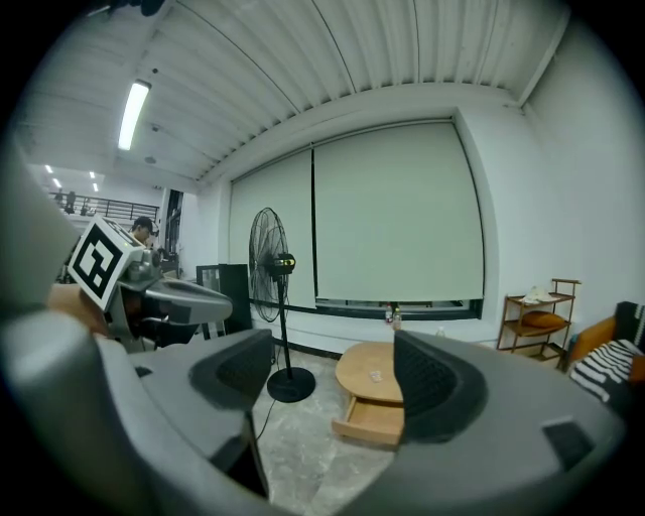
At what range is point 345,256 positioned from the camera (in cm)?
163.5

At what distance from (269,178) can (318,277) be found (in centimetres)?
166.0

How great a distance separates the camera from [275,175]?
2039 millimetres

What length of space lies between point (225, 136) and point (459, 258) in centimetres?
344.4

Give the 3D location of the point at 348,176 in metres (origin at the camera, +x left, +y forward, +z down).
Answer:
(-0.244, 1.615, -0.921)

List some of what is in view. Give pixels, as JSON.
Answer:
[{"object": "open drawer", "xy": [374, 420]}]

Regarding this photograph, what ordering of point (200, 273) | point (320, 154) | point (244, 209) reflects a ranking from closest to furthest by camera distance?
point (200, 273) → point (320, 154) → point (244, 209)

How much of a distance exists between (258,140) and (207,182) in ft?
5.50

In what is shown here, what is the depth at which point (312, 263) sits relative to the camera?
70.19 inches

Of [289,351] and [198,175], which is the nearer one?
[289,351]

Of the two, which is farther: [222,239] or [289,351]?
[222,239]

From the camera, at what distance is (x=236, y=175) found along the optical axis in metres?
2.36

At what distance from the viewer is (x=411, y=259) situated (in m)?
1.37

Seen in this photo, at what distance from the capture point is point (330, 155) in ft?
5.58

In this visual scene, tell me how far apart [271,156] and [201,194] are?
2.12 m

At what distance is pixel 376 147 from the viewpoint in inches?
58.34

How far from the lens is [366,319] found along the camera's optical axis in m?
1.60

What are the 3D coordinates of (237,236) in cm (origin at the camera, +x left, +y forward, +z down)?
(151.7, 236.5, -36.0)
